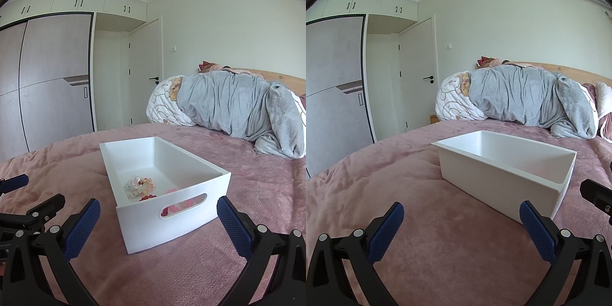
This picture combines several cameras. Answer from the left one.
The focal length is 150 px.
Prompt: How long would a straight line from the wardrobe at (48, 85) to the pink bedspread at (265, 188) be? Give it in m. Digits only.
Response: 1.950

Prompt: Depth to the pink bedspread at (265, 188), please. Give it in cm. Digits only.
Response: 27.2

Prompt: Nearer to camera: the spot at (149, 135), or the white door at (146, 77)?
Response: spot at (149, 135)

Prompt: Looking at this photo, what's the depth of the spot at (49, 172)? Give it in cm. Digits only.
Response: 38.7

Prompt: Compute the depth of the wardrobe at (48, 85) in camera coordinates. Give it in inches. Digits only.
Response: 47.3

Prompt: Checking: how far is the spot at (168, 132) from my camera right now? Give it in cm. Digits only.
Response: 78.7

